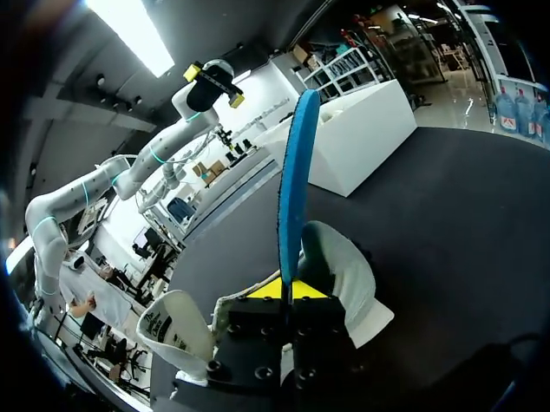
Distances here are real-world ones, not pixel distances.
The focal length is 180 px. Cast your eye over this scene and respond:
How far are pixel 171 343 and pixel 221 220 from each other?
0.70 metres

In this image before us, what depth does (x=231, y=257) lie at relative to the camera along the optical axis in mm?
453

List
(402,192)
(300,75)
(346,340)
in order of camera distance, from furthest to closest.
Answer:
1. (300,75)
2. (402,192)
3. (346,340)

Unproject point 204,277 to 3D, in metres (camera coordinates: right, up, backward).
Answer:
(-0.206, -0.201, -0.468)

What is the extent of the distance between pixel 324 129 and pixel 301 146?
0.23 m

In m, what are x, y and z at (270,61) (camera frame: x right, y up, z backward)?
(-0.212, 3.894, -3.764)

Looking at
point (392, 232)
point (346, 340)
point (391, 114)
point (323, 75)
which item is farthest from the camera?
point (323, 75)

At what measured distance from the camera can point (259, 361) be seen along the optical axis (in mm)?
50

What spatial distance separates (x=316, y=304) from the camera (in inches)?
3.02

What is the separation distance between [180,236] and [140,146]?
3.55 m

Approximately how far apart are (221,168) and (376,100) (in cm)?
422.0

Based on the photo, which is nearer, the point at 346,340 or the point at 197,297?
the point at 346,340

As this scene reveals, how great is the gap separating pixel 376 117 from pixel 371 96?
0.145 feet

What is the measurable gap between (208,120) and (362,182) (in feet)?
1.55

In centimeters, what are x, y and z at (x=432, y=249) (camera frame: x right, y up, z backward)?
(17.5, -4.8, -14.3)

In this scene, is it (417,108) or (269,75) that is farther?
(269,75)

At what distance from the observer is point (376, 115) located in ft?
0.95

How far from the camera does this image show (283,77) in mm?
3961

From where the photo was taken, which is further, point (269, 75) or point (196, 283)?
point (269, 75)

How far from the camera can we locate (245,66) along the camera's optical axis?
12.030 feet

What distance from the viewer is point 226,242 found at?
21.54 inches

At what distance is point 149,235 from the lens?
1.77m

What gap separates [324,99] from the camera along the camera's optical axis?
400.3 centimetres
